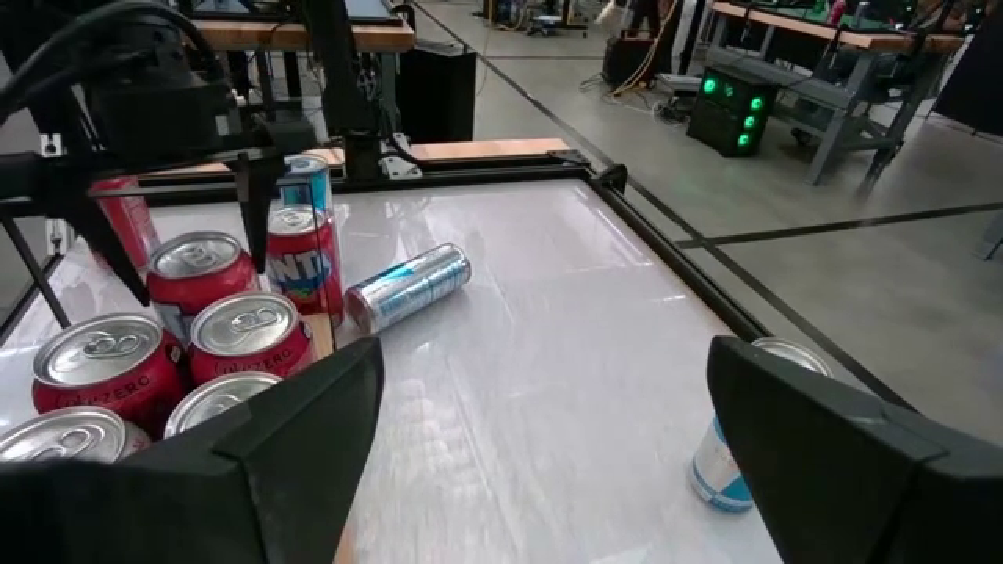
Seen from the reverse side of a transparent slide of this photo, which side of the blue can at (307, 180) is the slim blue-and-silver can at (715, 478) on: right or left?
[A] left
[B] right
A
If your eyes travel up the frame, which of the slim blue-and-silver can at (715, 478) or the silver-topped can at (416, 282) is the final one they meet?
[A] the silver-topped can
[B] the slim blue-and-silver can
A
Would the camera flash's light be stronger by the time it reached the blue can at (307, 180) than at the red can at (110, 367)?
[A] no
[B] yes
A
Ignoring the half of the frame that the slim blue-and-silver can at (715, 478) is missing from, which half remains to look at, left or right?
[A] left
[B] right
B
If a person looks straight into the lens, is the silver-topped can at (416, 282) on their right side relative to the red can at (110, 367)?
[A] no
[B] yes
A
